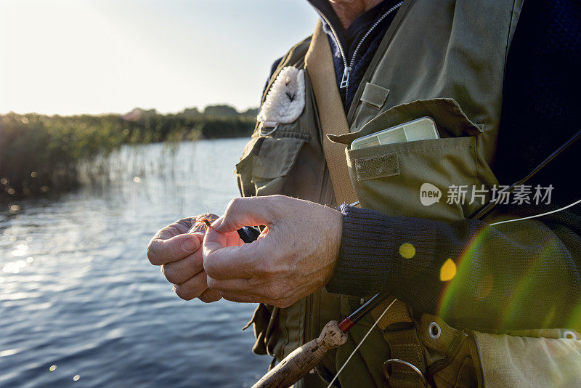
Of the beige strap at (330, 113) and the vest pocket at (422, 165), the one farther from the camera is the beige strap.
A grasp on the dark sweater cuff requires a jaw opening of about 81 millimeters.
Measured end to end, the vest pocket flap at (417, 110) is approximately 137 millimeters.
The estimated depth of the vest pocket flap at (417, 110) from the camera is 446 millimeters.
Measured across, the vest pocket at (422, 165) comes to 125 millimeters.
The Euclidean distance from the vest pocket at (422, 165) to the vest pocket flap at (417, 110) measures 51 millimeters.
